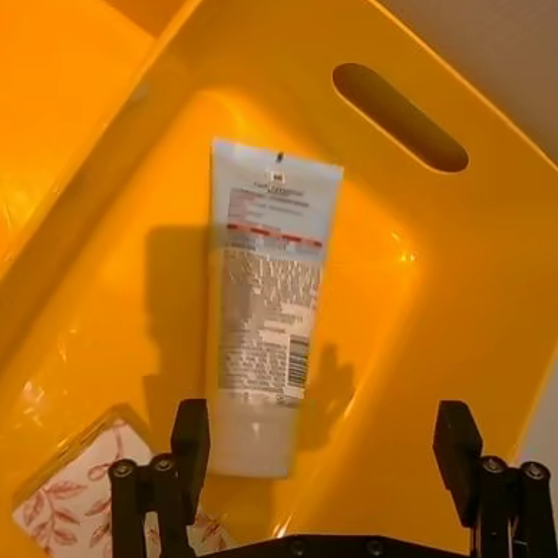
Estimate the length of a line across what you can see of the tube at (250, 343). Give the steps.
Actual size ≈ 16.8 cm
Opposite edges: (232, 474), (278, 152)
Size in pixels = √((278 - 232)² + (474 - 152)²) = 325 px
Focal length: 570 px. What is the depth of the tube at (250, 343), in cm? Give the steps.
Depth = focal length × actual size / size in pixels = 570 × 16.8 / 325 = 29.5 cm
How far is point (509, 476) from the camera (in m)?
0.146
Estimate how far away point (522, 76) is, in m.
0.222
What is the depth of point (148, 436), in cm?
29.4
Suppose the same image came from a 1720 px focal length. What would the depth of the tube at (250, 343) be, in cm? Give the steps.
Depth = focal length × actual size / size in pixels = 1720 × 16.8 / 325 = 88.9 cm
